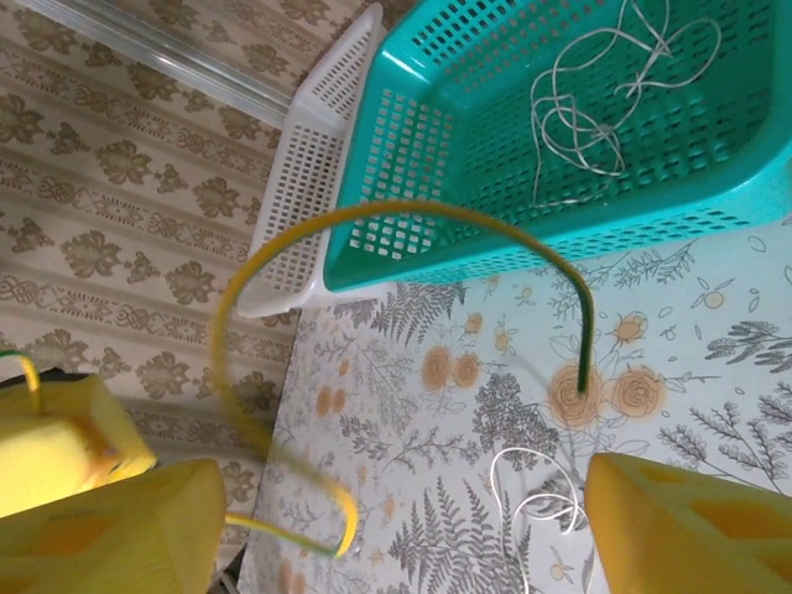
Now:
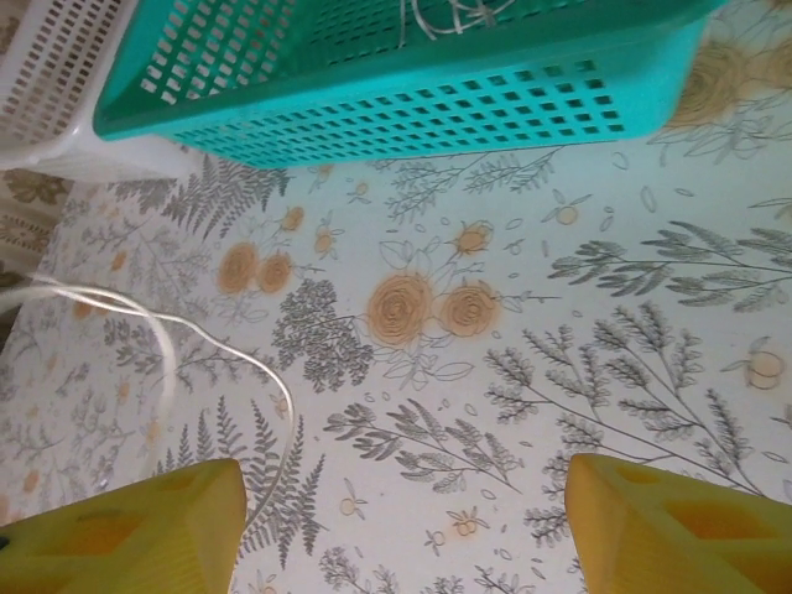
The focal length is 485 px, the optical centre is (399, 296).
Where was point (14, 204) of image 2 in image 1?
[264, 330]
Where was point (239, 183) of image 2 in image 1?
[426, 297]
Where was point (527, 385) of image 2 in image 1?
[703, 459]
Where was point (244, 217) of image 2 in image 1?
[434, 324]
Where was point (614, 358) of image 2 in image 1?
[785, 431]
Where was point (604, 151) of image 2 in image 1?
[739, 237]
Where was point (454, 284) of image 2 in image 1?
[620, 370]
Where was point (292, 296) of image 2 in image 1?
[483, 389]
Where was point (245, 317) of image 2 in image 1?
[448, 409]
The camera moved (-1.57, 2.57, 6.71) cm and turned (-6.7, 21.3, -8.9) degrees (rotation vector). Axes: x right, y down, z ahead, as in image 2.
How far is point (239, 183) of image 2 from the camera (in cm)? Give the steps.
In image 1: (426, 297)
Lens distortion: small
With the camera's turn undone = (426, 297) rotated by (6.7, -21.3, 8.9) degrees = (245, 228)
Shift in y = 228 - 183 = 45 px
Pixels from centre = 228 - 296 = -68 px
Depth = (focal length × move down - pixels from centre × move ahead) / shift = (485 × 2.57 - (-68) × 6.71) / 45 = (1246.45 - (-456.28)) / 45 = 1702.73 / 45 = 37.8 cm
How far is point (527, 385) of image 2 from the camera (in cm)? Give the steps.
In image 1: (703, 459)
Lens distortion: small
With the camera's turn undone = (703, 459) rotated by (6.7, -21.3, 8.9) degrees = (467, 406)
Shift in x = 467 - 527 = -60 px
Pixels from centre = 467 - 399 = 68 px
Depth = (focal length × move right - pixels from centre × move ahead) / shift = (485 × (-1.57) - 68 × 6.71) / (-60) = (-761.45 - 456.28) / (-60) = -1217.73 / (-60) = 20.3 cm
